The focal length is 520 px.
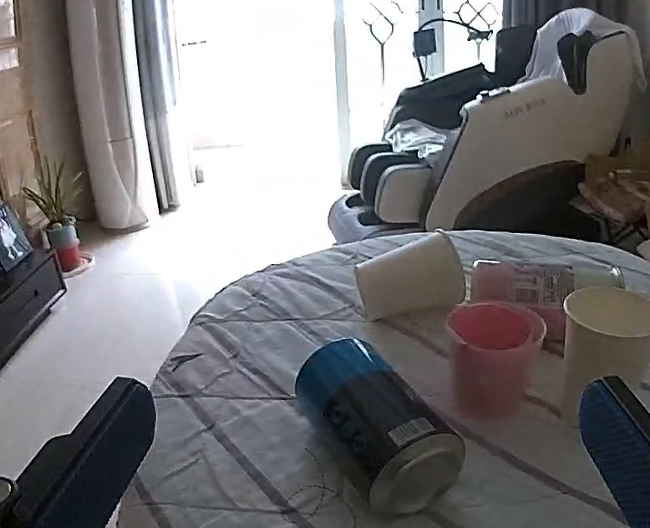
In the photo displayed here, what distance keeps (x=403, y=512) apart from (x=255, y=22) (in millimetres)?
3197

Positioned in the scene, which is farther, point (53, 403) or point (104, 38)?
point (104, 38)

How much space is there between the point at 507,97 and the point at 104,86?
1.935 m

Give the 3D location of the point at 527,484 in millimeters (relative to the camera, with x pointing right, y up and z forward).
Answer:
(123, -140, 282)

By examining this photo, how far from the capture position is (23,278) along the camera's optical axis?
1711 mm

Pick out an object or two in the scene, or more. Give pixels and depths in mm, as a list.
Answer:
- blue can (380, 427): 271 mm
- pink plastic cup (493, 357): 312 mm
- white paper cup (411, 274): 448 mm
- massage chair (510, 134): 1718 mm
- cream paper cup (611, 347): 275 mm

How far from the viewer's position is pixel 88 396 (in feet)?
4.724

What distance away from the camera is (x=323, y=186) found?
296.4 cm

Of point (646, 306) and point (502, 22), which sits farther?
point (502, 22)

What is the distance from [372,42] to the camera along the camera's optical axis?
2.744 metres

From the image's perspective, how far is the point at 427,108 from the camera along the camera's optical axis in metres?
2.190

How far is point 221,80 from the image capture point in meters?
3.154

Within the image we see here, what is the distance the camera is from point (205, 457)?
0.327m

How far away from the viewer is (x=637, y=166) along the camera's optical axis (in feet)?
6.114

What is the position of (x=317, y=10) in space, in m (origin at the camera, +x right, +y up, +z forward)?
(-0.063, 1.545, 2.884)

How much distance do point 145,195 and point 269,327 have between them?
2456mm

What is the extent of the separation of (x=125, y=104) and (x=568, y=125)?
211.3cm

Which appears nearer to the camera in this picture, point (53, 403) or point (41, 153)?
point (53, 403)
